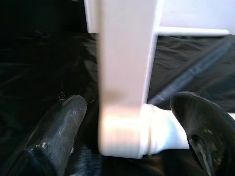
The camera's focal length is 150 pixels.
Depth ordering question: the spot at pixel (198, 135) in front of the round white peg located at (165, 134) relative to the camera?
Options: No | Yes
Yes
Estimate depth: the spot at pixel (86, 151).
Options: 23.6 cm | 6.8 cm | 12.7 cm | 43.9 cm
12.7 cm
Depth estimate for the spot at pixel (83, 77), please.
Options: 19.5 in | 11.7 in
11.7 in
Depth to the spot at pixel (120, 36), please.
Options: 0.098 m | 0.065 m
0.098 m
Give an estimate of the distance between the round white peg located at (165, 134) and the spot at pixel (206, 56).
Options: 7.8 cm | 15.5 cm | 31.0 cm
31.0 cm
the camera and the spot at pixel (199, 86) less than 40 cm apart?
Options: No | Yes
Yes
